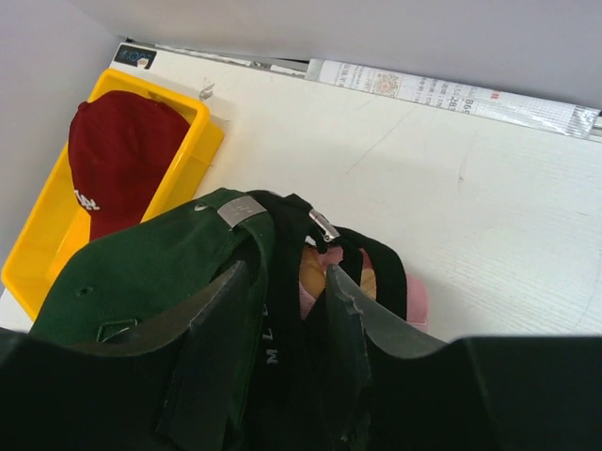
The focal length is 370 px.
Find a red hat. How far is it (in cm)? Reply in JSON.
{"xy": [126, 135], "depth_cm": 47.8}
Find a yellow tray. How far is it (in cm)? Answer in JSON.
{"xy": [55, 232], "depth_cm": 59.6}
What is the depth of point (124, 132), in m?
0.477
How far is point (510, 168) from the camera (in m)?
0.345
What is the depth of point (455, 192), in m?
0.362
